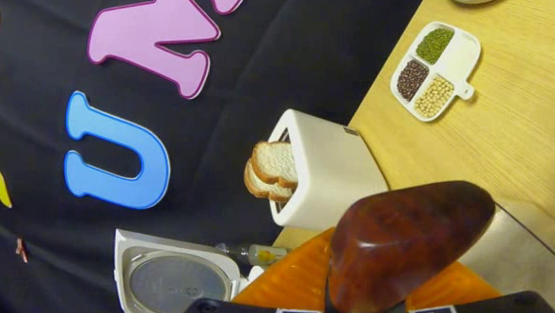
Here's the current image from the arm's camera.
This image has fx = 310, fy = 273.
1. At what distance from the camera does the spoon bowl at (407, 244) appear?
68 mm
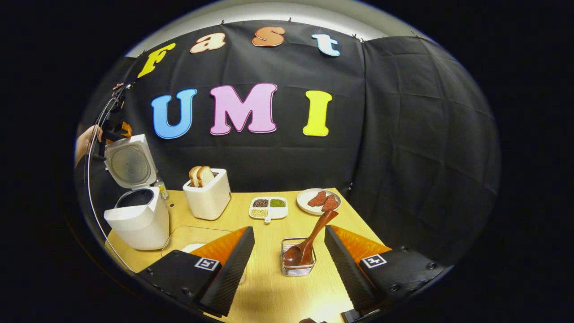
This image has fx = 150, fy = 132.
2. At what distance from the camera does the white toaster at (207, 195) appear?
446 mm
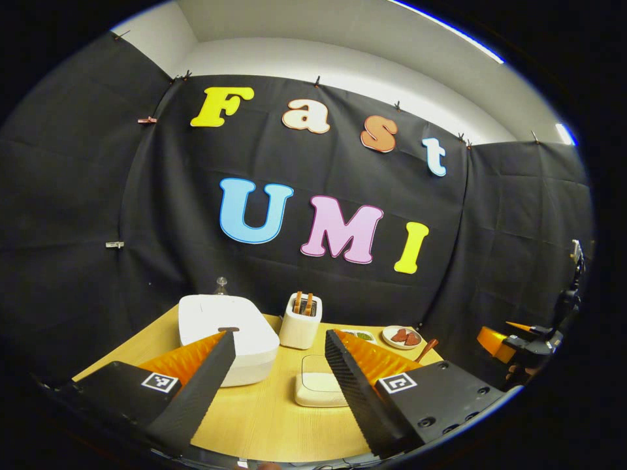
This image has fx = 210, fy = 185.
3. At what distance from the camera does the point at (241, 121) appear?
814 mm
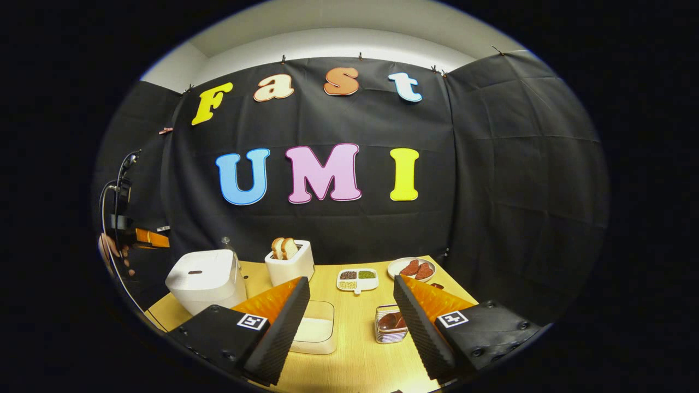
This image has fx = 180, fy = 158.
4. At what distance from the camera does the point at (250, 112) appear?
708 mm
